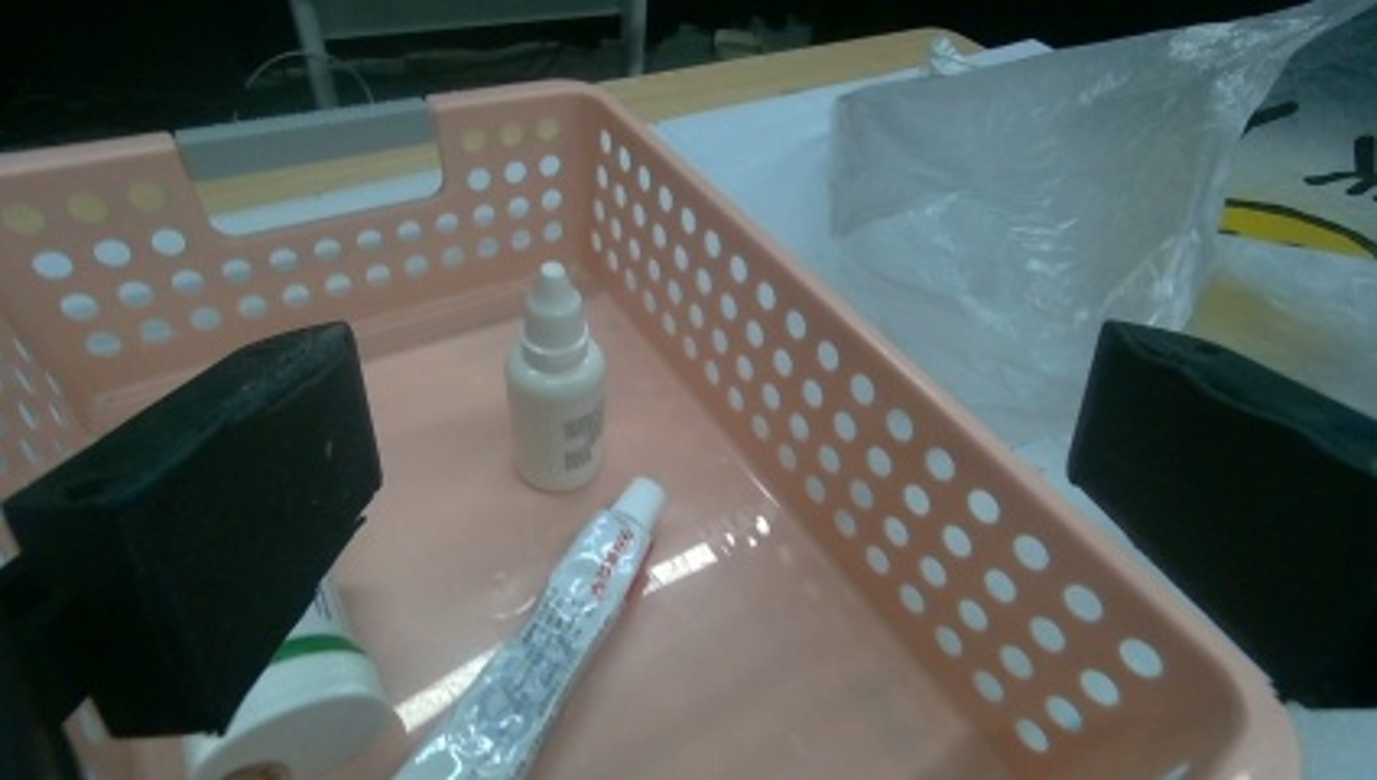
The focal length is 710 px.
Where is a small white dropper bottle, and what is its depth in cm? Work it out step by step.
Pixel: (553, 385)
Edges: (508, 377), (605, 377)
Span in pixels = 605 - 508 = 97 px
Actual span ~ 2.9 cm
Distance = focal length * actual span / span in pixels = 710 * 2.9 / 97 = 21.2 cm
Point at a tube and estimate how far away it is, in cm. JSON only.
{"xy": [560, 635], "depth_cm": 19.4}
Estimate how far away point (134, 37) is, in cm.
135.6
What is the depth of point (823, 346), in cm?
20.7
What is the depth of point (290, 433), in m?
0.067
